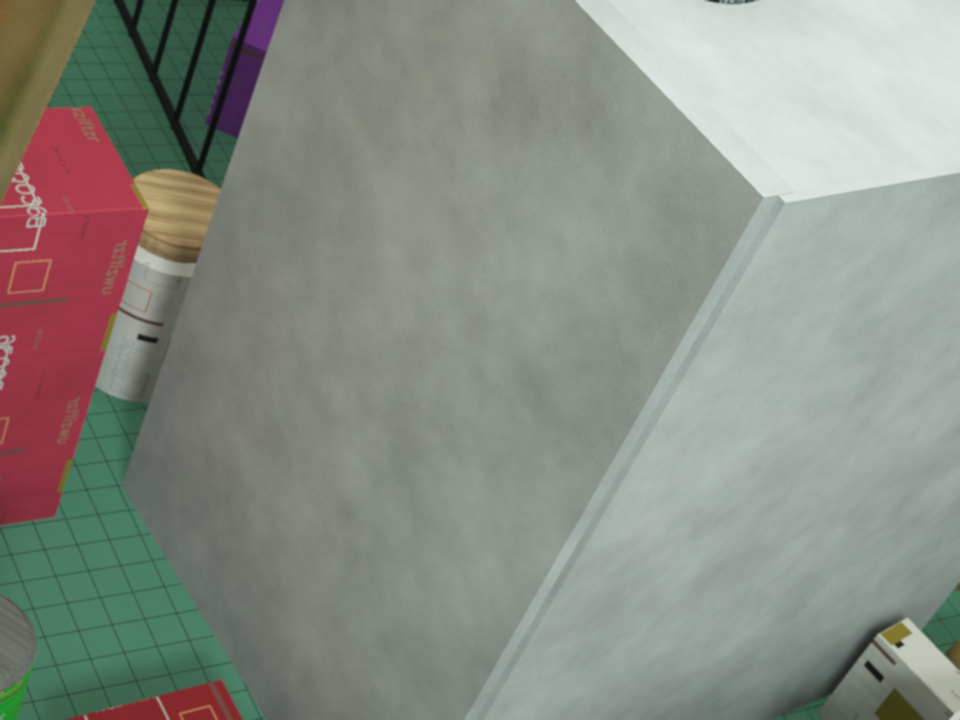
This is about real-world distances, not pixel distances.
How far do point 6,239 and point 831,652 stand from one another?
0.487m

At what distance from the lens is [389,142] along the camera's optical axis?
747 mm

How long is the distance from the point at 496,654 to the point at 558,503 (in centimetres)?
8.3

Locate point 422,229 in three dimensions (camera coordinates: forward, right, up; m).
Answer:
(0.740, -0.023, 0.052)

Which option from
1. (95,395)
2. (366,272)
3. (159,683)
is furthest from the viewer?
(95,395)

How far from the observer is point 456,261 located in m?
0.726

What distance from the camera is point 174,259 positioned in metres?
0.956

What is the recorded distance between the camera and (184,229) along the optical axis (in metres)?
0.958

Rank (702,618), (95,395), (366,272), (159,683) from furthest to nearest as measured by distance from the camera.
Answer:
(95,395) → (159,683) → (702,618) → (366,272)

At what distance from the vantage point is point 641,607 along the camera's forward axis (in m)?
0.787

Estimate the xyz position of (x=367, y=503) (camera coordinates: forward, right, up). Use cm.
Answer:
(80.3, -4.9, -6.2)

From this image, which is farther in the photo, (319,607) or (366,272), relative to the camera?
(319,607)

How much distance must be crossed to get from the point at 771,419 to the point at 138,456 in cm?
37.5

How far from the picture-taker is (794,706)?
102.8 centimetres

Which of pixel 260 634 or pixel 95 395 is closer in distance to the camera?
pixel 260 634

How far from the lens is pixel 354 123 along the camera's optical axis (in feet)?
2.503

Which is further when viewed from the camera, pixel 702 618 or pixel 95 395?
pixel 95 395

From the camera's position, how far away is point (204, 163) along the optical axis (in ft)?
3.884

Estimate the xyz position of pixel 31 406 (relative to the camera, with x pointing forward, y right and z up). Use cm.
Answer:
(87.6, -21.2, -2.2)

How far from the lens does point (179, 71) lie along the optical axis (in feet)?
4.175

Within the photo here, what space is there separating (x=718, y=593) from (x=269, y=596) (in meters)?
0.213

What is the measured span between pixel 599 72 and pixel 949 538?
1.398 ft

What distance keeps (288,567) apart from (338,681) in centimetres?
5.8
